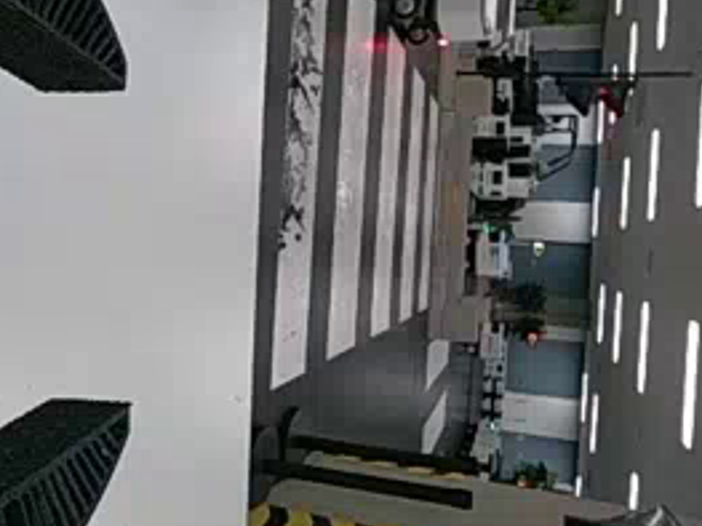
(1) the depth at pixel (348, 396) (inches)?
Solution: approx. 146.5 in
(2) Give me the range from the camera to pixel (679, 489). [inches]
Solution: approx. 234.5 in
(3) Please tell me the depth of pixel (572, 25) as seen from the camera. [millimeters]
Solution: approx. 11556 mm
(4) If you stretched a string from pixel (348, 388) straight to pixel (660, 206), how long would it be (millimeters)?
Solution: approx. 5728 mm
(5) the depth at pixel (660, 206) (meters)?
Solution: approx. 7.499 m
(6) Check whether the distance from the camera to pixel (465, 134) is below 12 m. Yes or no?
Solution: yes
